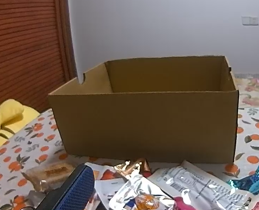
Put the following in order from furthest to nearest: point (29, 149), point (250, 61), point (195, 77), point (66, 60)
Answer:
point (250, 61) → point (66, 60) → point (195, 77) → point (29, 149)

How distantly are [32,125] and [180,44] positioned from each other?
6.066ft

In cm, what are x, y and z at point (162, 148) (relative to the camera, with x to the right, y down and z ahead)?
(5.0, 6.7, 32.9)

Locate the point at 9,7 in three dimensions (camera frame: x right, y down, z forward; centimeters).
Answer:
(-64.6, -47.6, 91.0)

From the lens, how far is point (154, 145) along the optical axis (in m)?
0.331

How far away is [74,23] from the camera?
2.328 metres

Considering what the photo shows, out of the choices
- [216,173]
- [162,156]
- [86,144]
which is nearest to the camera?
[216,173]

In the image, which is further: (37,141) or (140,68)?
(140,68)

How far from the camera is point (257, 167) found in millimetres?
254

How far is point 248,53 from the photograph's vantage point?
192.6 centimetres

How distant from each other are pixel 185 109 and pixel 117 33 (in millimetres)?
2106

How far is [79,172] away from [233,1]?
220.6cm

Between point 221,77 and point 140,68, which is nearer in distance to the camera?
point 221,77

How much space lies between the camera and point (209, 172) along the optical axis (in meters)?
0.297

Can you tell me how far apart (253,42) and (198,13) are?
25.08 inches

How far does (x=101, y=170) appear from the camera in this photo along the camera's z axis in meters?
0.318

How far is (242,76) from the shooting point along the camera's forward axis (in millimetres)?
2042

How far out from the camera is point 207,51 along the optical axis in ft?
6.711

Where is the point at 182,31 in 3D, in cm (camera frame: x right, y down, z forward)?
(51.1, -73.6, 204.2)

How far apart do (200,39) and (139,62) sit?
1.728 meters

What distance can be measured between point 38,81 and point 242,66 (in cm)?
189.4

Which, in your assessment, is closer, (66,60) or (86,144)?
(86,144)

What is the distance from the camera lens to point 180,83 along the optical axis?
1.671 ft
